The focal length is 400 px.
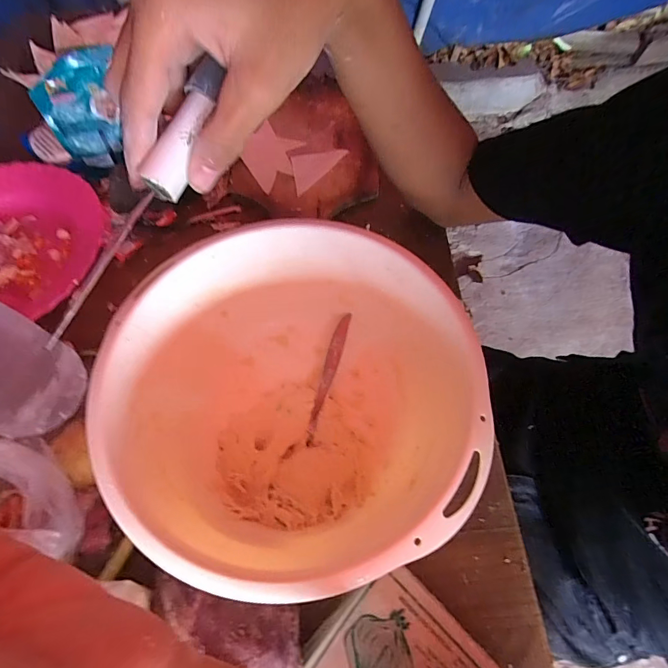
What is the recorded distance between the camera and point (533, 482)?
415 millimetres

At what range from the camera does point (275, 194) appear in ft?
1.440

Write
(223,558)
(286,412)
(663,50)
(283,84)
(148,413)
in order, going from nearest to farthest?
(283,84), (223,558), (148,413), (286,412), (663,50)

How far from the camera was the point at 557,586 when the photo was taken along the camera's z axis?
389 millimetres

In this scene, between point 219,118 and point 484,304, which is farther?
point 484,304

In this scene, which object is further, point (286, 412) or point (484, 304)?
point (484, 304)

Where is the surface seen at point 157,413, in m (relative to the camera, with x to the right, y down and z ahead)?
(-0.128, 0.058, 0.292)

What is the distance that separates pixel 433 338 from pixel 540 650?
0.221 m

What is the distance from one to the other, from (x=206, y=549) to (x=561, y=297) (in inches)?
52.74

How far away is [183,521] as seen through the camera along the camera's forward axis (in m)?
0.238

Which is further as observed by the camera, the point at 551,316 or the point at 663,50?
the point at 663,50

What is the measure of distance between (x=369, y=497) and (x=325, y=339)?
0.141 metres

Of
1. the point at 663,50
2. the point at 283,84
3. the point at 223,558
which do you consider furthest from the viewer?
the point at 663,50

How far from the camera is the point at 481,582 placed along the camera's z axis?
28.7cm

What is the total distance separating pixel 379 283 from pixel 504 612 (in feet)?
0.824

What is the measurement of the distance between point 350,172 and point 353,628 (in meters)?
0.420

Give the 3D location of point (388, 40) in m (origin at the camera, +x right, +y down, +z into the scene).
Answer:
(0.031, -0.167, 0.229)

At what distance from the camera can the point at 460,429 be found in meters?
0.246

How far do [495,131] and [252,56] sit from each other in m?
1.908

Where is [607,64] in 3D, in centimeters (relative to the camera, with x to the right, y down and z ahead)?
(117.6, -116.0, 173.1)

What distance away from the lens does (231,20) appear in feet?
0.561

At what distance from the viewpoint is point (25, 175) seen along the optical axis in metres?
0.440

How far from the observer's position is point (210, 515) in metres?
0.268
